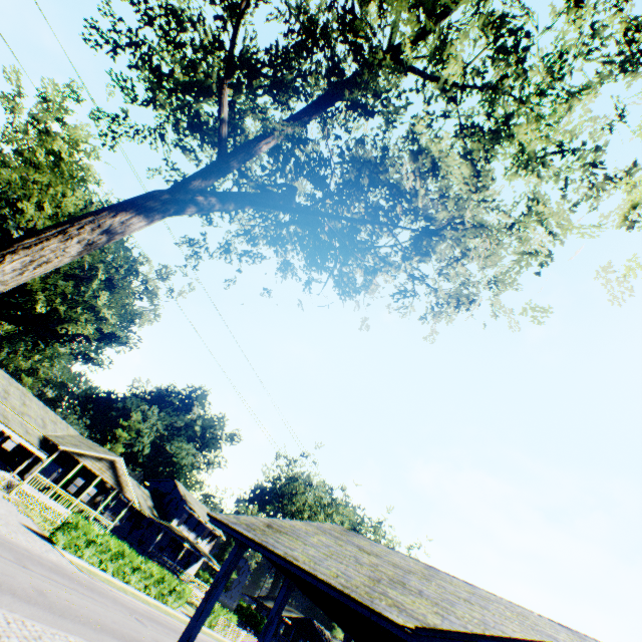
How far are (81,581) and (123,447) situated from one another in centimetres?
4747

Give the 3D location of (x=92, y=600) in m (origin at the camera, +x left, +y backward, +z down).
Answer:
(11.66, -16.41, 14.28)

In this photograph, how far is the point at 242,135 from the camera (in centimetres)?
1127

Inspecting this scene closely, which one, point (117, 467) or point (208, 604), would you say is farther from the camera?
point (117, 467)

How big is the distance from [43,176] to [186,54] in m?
21.7

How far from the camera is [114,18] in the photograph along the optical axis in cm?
937

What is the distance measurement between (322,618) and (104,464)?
7814 centimetres

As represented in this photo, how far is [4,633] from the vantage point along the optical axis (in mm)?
8844

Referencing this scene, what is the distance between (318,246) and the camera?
35.6 ft

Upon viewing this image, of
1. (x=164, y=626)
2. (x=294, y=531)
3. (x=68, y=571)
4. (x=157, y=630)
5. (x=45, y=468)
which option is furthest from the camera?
(x=45, y=468)

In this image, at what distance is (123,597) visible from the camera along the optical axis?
2116 cm

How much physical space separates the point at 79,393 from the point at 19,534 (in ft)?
192

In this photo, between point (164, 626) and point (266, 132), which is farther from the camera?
point (164, 626)

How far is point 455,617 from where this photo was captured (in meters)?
5.50

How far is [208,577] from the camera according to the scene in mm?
65938

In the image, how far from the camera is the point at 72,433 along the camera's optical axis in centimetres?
3725

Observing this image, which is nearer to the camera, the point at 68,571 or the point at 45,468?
the point at 68,571

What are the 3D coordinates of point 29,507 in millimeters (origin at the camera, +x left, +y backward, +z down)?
(24667, -27172, 15751)

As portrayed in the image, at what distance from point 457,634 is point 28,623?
13.8 meters

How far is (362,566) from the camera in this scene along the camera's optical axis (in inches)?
266

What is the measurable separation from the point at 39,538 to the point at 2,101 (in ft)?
96.3

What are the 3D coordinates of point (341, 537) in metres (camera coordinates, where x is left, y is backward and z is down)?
(-0.58, -9.12, 6.14)

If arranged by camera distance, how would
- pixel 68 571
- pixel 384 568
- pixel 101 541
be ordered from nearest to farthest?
pixel 384 568 → pixel 68 571 → pixel 101 541
